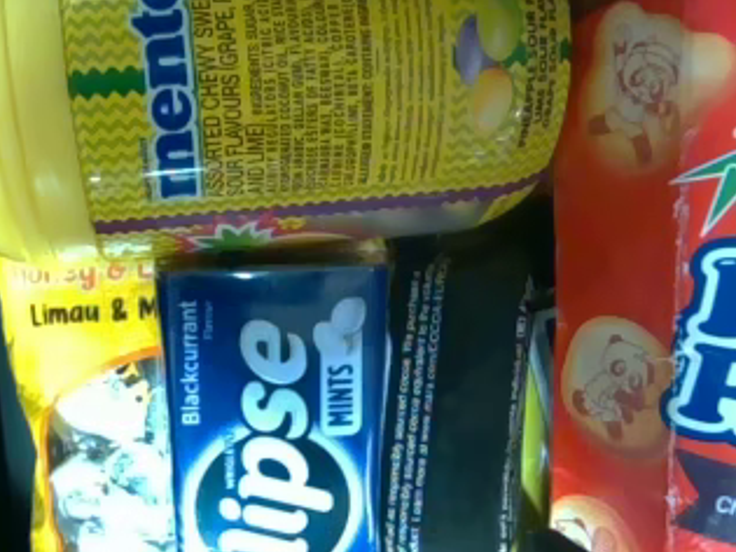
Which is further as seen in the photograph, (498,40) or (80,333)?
(80,333)

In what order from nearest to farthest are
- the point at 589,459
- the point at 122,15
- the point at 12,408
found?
the point at 122,15
the point at 589,459
the point at 12,408

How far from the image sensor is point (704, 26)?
0.342ft

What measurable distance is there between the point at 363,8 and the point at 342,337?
5.0 cm

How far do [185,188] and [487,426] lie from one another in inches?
2.59

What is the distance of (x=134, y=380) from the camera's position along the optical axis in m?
0.14

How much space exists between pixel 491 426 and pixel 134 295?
0.225 feet

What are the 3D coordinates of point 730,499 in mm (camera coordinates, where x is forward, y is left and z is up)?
(111, -49, -31)

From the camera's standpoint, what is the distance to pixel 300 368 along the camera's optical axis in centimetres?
12.4

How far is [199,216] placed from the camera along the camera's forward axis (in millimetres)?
108

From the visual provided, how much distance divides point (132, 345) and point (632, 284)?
0.282 ft

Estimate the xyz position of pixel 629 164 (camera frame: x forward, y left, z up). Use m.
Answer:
(0.113, -0.035, 0.015)

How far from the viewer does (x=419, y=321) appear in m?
0.14

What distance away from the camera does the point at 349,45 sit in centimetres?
10.5

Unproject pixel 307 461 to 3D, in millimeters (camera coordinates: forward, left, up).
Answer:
(127, 10, -31)

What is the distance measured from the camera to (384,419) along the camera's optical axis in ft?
0.44

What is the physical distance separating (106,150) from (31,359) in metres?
0.06

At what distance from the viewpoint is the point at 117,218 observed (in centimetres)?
10.6

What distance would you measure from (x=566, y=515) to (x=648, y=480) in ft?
0.06

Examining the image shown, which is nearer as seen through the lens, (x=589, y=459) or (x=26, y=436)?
(x=589, y=459)

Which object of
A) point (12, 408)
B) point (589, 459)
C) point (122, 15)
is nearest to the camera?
point (122, 15)

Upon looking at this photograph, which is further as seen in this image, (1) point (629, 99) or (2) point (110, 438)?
(2) point (110, 438)

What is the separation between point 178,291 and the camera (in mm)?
119
